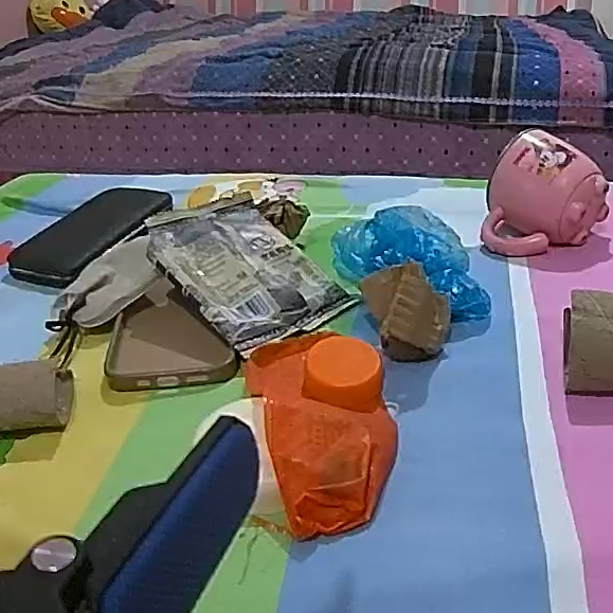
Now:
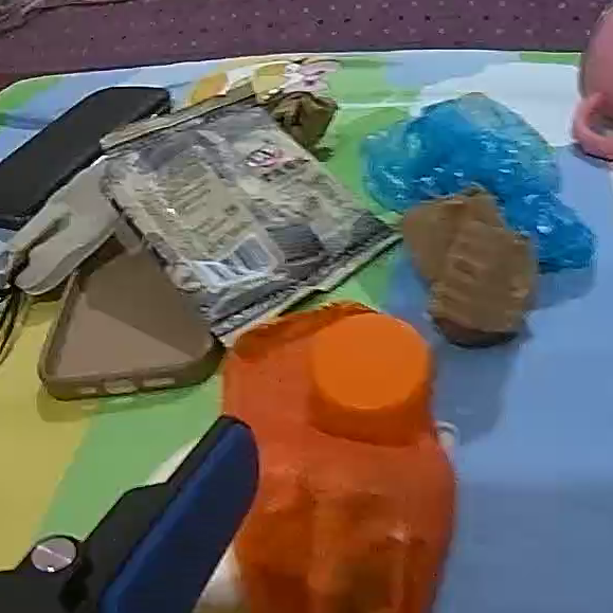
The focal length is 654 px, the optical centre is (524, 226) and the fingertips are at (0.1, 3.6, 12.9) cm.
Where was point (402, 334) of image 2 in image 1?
[364, 347]
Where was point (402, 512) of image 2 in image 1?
[368, 430]
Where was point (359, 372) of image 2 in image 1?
[337, 366]
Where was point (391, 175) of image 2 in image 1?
[354, 255]
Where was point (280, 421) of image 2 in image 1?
[284, 397]
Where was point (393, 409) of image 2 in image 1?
[360, 386]
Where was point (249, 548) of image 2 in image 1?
[273, 449]
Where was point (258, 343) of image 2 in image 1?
[267, 356]
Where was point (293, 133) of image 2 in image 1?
[280, 229]
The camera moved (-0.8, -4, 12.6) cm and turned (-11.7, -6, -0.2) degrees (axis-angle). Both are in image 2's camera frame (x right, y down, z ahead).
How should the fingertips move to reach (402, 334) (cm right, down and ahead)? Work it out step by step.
Match in image 1: (364, 347)
Lens distortion: small
Without the rotation = (364, 347) rotated by (11.7, 6, 0.2) degrees = (437, 211)
Parallax in y = 211 - 334 = -123 px
Pixels from centre = 211 - 226 = -15 px
Depth = (focal length * move down - pixels from centre * move ahead) / parallax = (654 * (-4) - (-15) * 12.6) / (-123) = (-2616 - (-189)) / (-123) = -2427 / (-123) = 19.7 cm
Right of the camera = (x - centre x) * depth / focal length = (402 - 524) * 19.7 / 654 = -3.7 cm
Down from the camera = (y - centre y) * depth / focal length = (334 - 226) * 19.7 / 654 = 3.3 cm
Offset = (right, down, depth) - fingertips = (-3.7, 3.3, 19.7) - (0.1, 3.6, 12.9) = (-3.8, -0.3, 6.8) cm
Between the fingers? no
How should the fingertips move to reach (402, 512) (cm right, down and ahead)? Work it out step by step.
Match in image 1: (368, 430)
Lens distortion: large, but it has little effect on this depth
Without the rotation = (368, 430) rotated by (11.7, 6, 0.2) degrees = (443, 288)
Parallax in y = 288 - 512 = -224 px
Pixels from centre = 288 - 226 = 62 px
Depth = (focal length * move down - pixels from centre * move ahead) / parallax = (654 * (-4) - 62 * 12.6) / (-224) = (-2616 - 781.2) / (-224) = -3397.2 / (-224) = 15.2 cm
Right of the camera ~ -3.1 cm
Down from the camera ~ 7.3 cm
Offset = (right, down, depth) - fingertips = (-3.1, 7.3, 15.2) - (0.1, 3.6, 12.9) = (-3.2, 3.7, 2.3) cm
Between the fingers? no
